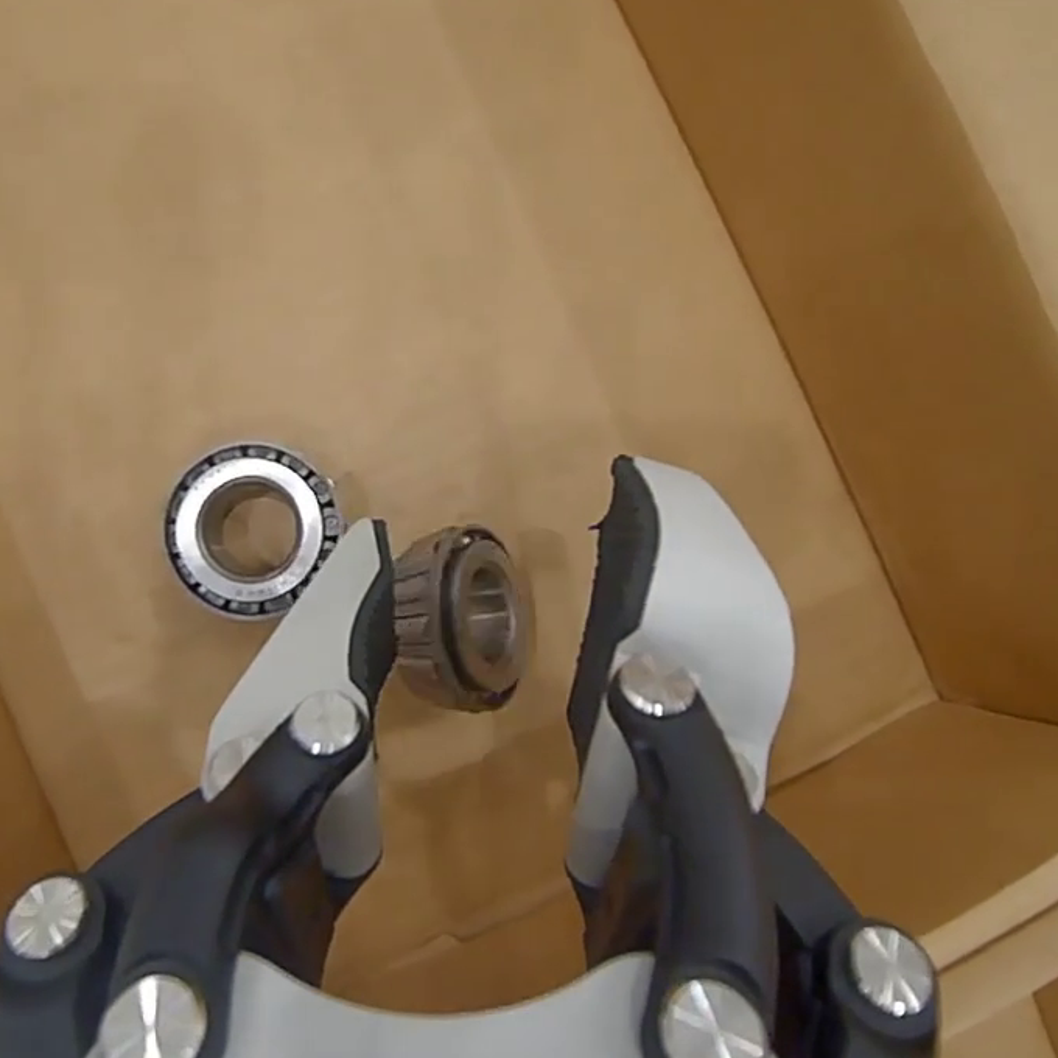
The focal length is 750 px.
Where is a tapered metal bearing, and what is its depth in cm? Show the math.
Location: (456, 620)
Edge pixels: (462, 528), (462, 710)
Apparent size = 710 − 528 = 182 px
Real size ≈ 3.2 cm
Distance = focal length × real size ÷ apparent size = 750 × 3.2 ÷ 182 = 13.2 cm
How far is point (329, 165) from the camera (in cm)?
17.2
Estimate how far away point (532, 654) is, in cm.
16.8
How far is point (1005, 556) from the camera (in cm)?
13.5
